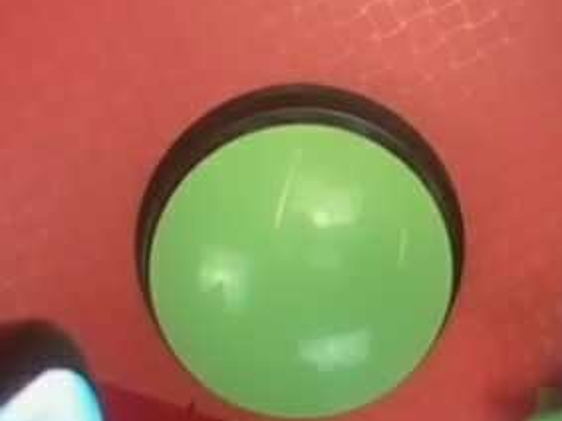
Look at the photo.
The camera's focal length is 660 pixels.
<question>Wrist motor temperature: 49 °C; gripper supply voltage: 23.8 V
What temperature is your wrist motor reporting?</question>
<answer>49 °C</answer>
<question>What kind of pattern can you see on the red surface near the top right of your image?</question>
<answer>A woven, grid-like texture</answer>
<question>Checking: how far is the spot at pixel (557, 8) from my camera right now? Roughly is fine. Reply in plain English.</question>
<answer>The spot at pixel (557, 8) sits about 17 cm away.</answer>
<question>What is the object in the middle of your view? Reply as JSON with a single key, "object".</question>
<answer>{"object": "round green push button with a black rim"}</answer>
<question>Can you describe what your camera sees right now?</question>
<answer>A large, glossy green dome with a black rim sits on a red surface, with bright reflections on it. At the lower left edge there is part of a dark, rounded object with a pale, bluish-white area. A small bit of something green shows at the lower right edge.</answer>
